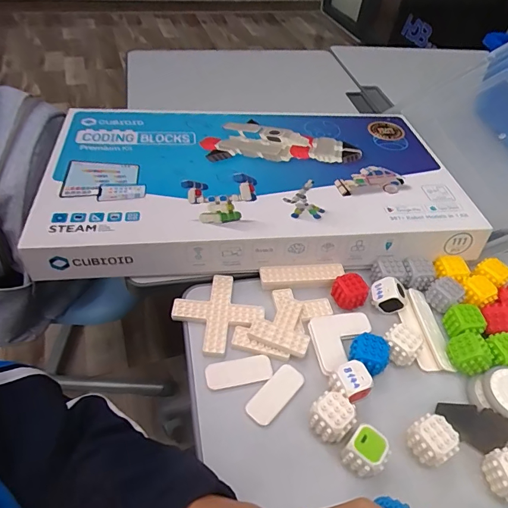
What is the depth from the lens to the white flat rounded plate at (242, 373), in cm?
41.2
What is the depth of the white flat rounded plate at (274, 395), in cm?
39.5
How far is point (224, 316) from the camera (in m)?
0.449
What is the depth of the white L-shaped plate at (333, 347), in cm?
44.2
